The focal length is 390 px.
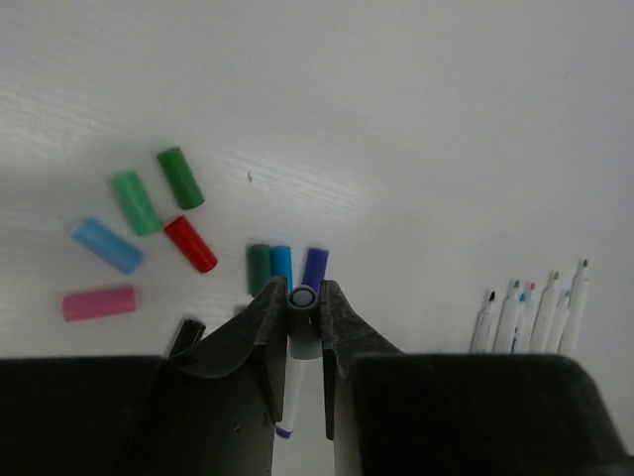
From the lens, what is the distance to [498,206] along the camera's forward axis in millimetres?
319

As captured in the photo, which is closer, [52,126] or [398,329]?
[52,126]

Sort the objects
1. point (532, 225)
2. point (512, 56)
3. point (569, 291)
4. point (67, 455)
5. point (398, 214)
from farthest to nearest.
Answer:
point (569, 291) > point (532, 225) > point (512, 56) > point (398, 214) > point (67, 455)

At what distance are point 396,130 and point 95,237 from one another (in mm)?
188

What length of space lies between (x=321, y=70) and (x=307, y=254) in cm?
10.8

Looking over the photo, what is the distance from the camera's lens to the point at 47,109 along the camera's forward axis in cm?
16.4

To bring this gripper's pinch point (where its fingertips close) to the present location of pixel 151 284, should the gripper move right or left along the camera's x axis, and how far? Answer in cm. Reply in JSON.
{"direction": "left", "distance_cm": 8.0}

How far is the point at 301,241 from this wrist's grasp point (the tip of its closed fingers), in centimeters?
8.8

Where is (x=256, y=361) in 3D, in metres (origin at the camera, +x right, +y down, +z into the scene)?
(-0.012, 0.023, 0.075)

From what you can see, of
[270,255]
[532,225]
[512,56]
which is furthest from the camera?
[532,225]

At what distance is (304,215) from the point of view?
0.764 ft

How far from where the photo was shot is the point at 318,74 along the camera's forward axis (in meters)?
0.223

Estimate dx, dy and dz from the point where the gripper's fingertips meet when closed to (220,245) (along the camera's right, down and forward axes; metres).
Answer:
(-0.048, -0.015, 0.061)

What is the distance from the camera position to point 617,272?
0.441 m

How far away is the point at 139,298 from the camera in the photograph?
195 mm

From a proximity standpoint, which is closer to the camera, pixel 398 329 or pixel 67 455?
pixel 67 455

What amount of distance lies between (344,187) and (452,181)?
0.096 m

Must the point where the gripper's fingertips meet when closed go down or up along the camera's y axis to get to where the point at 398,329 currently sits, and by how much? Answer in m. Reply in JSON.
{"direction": "down", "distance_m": 0.047}

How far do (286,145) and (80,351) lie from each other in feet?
0.490

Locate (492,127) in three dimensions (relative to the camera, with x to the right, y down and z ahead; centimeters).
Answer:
(13.5, -9.1, 30.1)

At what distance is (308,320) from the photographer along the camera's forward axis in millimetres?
130

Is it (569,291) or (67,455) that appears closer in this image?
(67,455)

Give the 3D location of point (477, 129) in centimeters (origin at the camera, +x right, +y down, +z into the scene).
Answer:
(12.0, -8.7, 29.3)

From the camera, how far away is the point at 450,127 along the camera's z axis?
0.279 meters

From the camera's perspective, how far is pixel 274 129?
0.706 ft

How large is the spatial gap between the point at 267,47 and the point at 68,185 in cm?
12.1

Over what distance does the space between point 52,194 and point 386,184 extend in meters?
0.187
